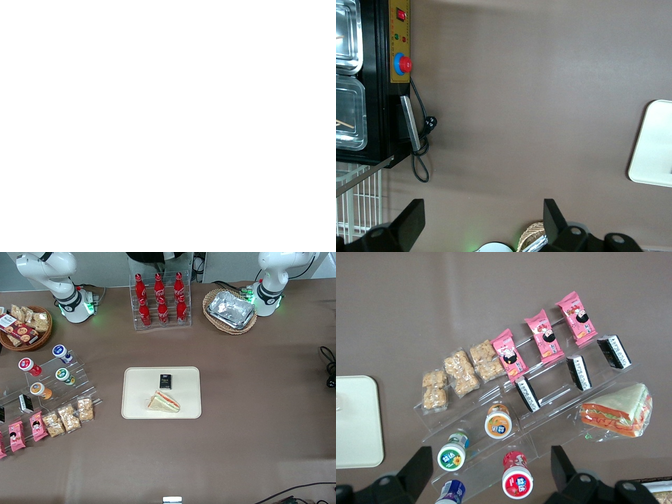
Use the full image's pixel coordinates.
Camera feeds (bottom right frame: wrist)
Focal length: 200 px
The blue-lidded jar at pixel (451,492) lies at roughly 15.6 inches from the camera.
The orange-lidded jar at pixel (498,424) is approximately 2.1 inches in width.
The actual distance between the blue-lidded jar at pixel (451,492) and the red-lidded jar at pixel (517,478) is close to 5.6 inches.
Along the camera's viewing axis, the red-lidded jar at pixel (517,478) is 14.1 inches out.
